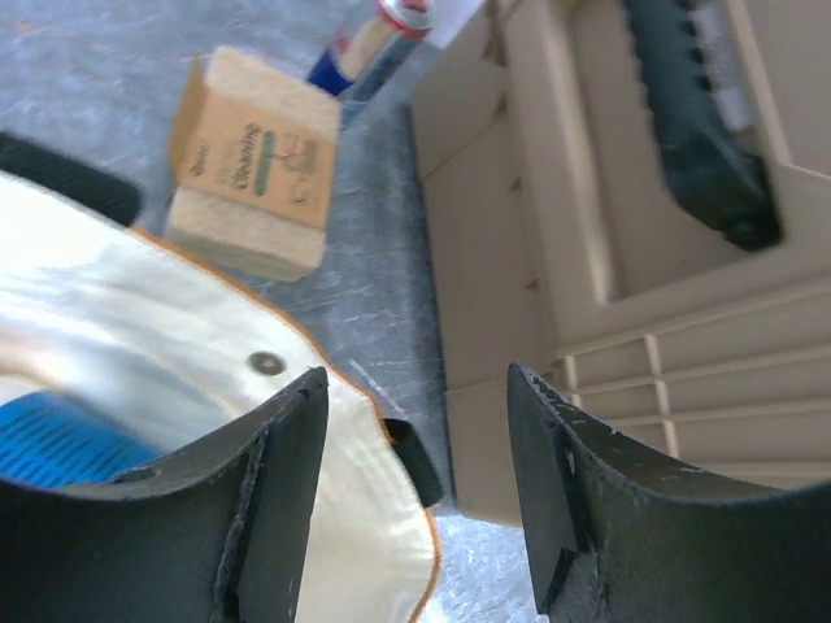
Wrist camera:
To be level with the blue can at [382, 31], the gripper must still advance 29.8 cm.
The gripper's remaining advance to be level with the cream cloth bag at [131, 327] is 2.7 cm.
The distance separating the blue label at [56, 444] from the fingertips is 14.5 cm.
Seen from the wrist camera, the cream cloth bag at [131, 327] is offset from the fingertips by 9.8 cm left.
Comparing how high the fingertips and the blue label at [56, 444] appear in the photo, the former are higher.
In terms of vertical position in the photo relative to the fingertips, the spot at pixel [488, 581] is further down.
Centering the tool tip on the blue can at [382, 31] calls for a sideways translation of 2.5 cm left.
